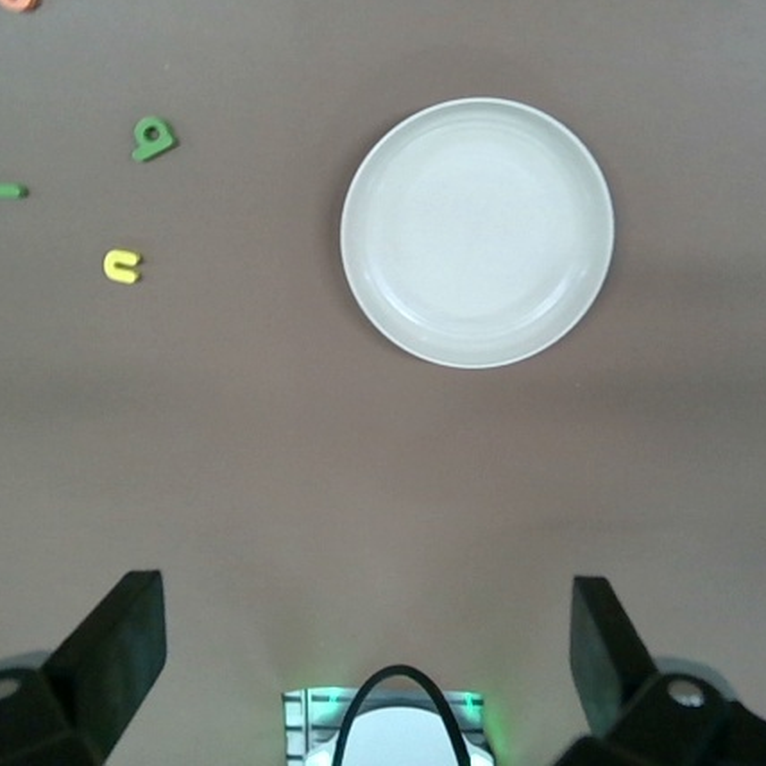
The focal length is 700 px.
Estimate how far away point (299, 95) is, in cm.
49.2
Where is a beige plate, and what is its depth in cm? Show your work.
Position in the image: (478, 233)
Endpoints: (340, 233), (614, 233)
Size in the image = 614 - 340 = 274 px
True size: about 19.8 cm
Distance = focal length * true size / size in the image = 700 * 19.8 / 274 = 50.6 cm
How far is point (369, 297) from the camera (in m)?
0.520
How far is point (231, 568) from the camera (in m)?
0.620
